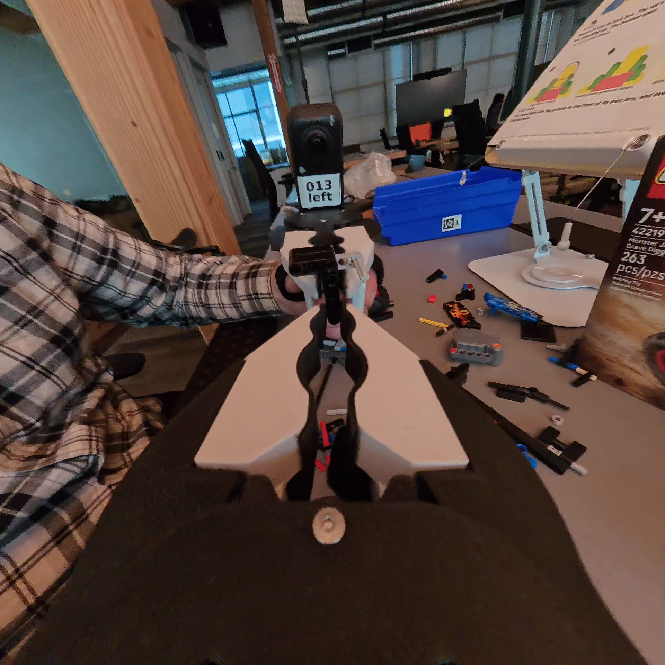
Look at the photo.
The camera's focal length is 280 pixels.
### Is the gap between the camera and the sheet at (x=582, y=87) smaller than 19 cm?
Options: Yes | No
No

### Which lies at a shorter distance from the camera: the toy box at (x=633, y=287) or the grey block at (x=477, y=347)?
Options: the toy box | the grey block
the toy box

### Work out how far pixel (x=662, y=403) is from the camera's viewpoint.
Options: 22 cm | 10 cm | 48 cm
22 cm

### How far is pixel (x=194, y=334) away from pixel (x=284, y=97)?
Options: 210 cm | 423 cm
423 cm

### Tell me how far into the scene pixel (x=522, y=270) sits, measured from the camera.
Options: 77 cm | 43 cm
43 cm

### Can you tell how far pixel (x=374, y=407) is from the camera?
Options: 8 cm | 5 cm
8 cm

